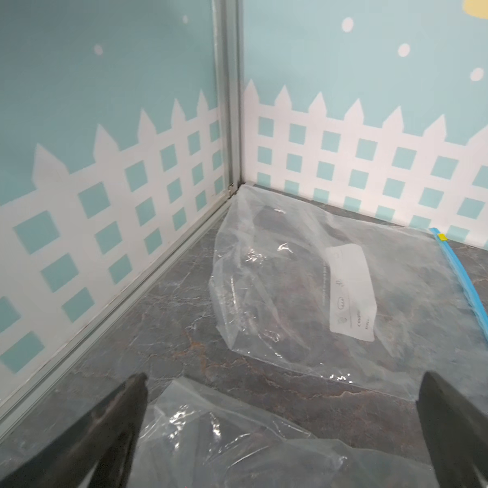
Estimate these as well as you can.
Q: Q: how far are the fingertips from the bag near 341,300 (m)? Digits only.
A: 0.243
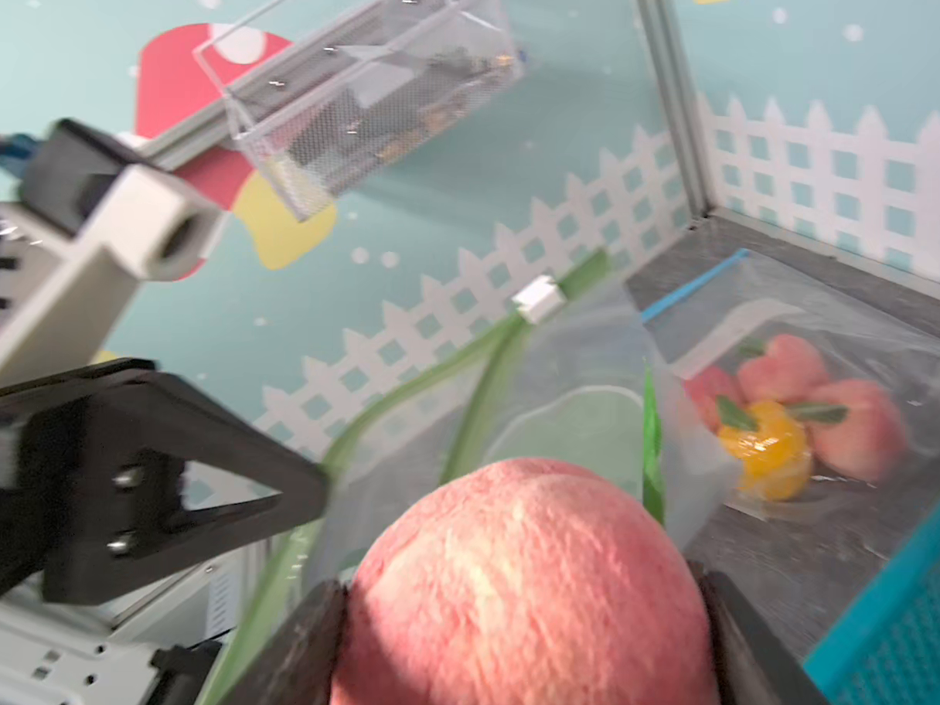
Q: Q: how far are the fingertips from the teal perforated plastic basket near 935,671 (m)? Digits only.
A: 0.351
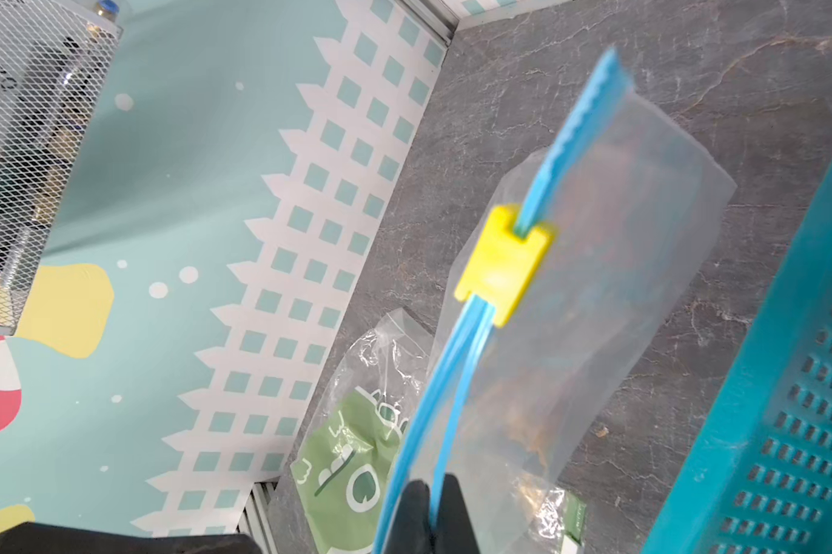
Q: Q: how far are the fingertips from the teal basket near 792,532 (m)? Digits only.
A: 0.189
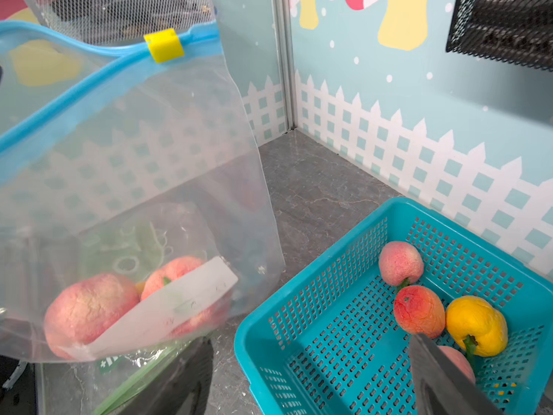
Q: Q: how far are the fingertips from the yellow fruit near 474,318 (m)? Digits only.
A: 0.345
